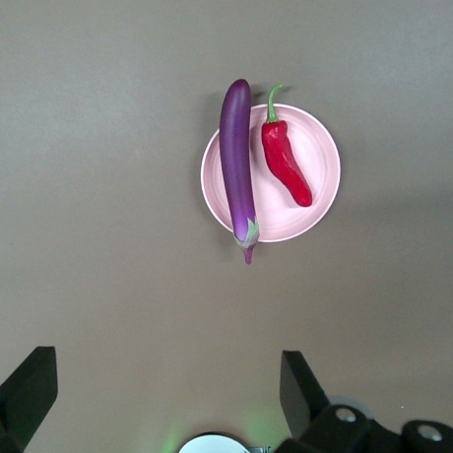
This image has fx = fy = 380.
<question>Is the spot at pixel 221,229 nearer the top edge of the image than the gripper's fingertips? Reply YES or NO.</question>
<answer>YES</answer>
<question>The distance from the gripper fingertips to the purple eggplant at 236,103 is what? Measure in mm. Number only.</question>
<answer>398</answer>
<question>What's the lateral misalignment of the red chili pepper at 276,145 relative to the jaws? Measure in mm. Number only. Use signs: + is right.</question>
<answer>124</answer>
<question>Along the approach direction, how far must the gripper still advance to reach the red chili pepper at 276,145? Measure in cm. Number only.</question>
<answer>37.3</answer>
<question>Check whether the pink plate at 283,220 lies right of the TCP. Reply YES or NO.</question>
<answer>YES</answer>
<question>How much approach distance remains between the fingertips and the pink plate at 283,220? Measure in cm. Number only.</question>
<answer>42.3</answer>
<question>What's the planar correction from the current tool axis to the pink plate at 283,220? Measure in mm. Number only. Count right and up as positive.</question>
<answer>(147, 39)</answer>
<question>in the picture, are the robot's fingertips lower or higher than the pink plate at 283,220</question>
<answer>lower</answer>
